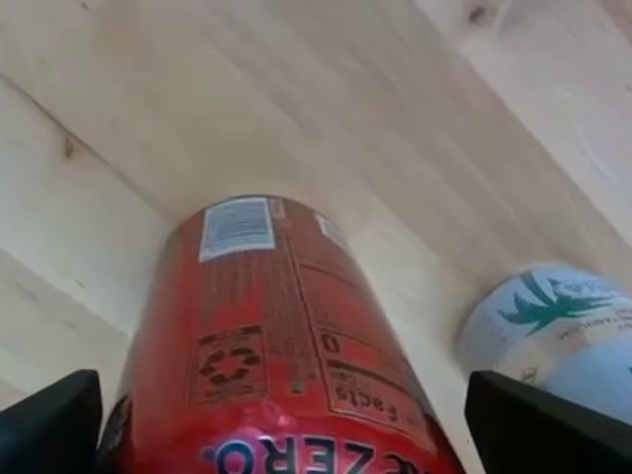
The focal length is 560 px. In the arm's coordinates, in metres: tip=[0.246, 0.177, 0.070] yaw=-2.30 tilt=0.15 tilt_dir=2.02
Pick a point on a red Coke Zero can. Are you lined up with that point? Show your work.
Red Coke Zero can: pixel (284, 428)
Where the gripper would land: (300, 398)
Error right in the image ≈ -0.004 m
Error up in the image ≈ 0.018 m (measured in the arm's xy plane; from this camera angle, the point appears below the landing spot)
Image right, in the arm's axes = (cos(yaw), sin(yaw)) = (cos(-2.30), sin(-2.30)) = (-0.666, -0.746)
Image up, in the arm's axes = (-sin(yaw), cos(yaw)) = (0.746, -0.666)
Move = error right × image right + error up × image up = -0.004 × (-0.666, -0.746) + 0.018 × (0.746, -0.666) = (0.016, -0.009) m
New position = tip + move = (0.246, 0.177) + (0.016, -0.009) = (0.262, 0.168) m
Distance to move = √(0.016² + (-0.009)²) = 0.018 m
Lined up (within 0.02 m)? 0.018 < 0.02, so yes
